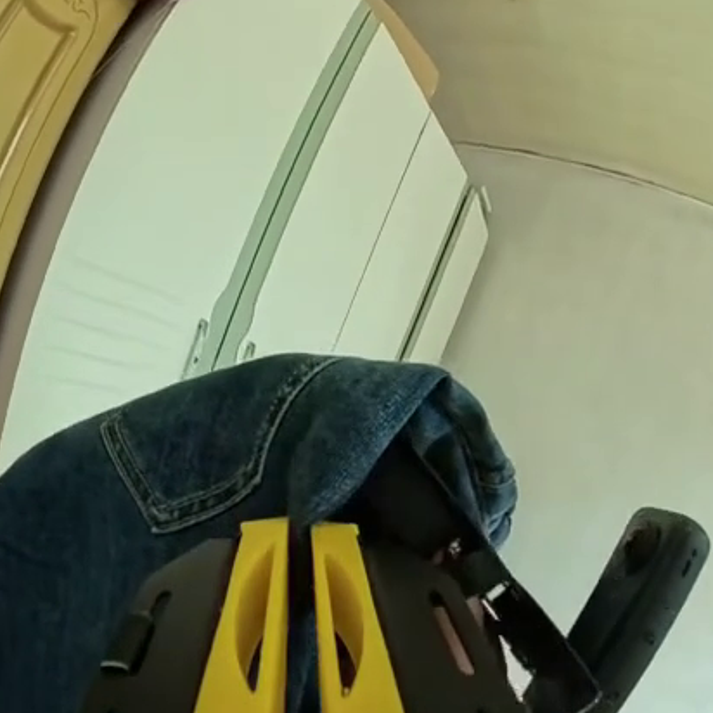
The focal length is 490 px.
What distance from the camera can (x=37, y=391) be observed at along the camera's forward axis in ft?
3.085

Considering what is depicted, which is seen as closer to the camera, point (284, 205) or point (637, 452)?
point (284, 205)

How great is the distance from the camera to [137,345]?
3.734 feet

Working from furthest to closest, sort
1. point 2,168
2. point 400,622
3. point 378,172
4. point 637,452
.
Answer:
1. point 637,452
2. point 378,172
3. point 2,168
4. point 400,622

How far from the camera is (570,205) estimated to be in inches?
114.79

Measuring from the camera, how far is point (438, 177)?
2.104 meters

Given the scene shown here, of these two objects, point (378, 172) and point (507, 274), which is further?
point (507, 274)

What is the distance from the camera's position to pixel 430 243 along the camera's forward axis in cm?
221.3

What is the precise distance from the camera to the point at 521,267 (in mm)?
2919

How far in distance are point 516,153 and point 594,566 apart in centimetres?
253.9

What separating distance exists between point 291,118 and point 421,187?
79.1cm

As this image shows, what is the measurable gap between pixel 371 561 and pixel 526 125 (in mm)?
3393

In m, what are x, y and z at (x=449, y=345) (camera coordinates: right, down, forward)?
(0.542, -0.081, 2.950)

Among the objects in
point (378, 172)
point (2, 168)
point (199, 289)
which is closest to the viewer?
point (2, 168)

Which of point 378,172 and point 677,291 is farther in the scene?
point 677,291

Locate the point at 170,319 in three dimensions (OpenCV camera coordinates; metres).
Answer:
(-0.457, -0.112, 1.204)

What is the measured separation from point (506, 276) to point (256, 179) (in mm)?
1980

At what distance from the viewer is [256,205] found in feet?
4.375

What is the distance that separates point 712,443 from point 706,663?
118.6cm

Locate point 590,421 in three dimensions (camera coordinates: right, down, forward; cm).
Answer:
(129.1, 27.8, 257.2)

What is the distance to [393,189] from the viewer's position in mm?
1852

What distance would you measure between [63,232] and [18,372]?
1.006ft

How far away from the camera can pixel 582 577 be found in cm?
238.0
